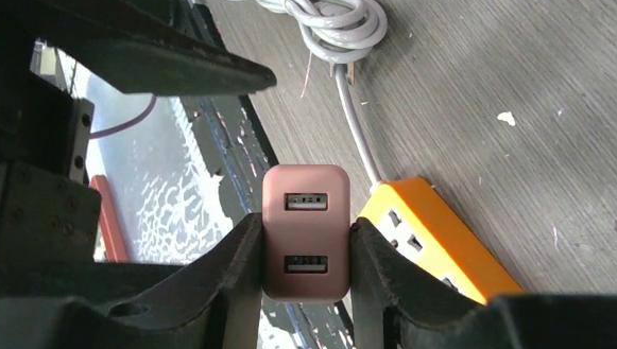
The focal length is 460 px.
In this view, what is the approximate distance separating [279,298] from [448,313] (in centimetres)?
6.6

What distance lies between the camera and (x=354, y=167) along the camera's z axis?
335 millimetres

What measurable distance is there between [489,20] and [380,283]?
0.202m

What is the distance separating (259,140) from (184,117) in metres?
0.164

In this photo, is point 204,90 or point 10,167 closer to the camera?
point 10,167

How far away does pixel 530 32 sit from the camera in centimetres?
22.5

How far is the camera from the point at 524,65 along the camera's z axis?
9.02 inches

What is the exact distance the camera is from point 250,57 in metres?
0.434

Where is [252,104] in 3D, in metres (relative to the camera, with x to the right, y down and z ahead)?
(-0.054, -0.068, 0.446)

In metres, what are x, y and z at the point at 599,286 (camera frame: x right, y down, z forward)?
(0.136, 0.053, 0.211)

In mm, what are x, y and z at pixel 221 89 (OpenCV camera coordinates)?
(-38, -37, 201)

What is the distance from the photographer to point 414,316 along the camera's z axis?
6.8 centimetres

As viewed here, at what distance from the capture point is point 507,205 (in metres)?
0.244

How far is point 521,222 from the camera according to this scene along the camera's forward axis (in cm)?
23.8

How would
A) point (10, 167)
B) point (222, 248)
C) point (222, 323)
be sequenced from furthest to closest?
point (10, 167) > point (222, 248) > point (222, 323)

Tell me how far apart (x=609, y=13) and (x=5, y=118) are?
0.802 feet

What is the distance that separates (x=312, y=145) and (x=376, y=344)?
11.61 inches

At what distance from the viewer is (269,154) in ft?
1.394

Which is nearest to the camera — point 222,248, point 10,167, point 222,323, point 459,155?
point 222,323

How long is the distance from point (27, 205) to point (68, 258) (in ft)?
0.097

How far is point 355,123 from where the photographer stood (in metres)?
0.310

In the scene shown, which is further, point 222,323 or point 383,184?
point 383,184

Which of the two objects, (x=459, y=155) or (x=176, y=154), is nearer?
(x=459, y=155)
